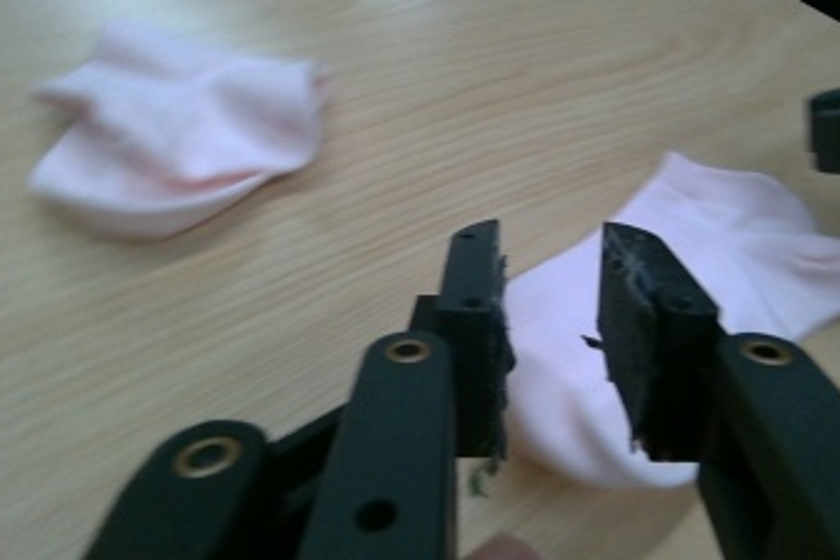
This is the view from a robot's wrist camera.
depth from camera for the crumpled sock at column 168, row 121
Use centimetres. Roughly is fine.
The camera is 18 centimetres from the crumpled sock at column 168, row 121.
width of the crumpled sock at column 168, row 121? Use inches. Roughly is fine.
Looks like 3 inches.
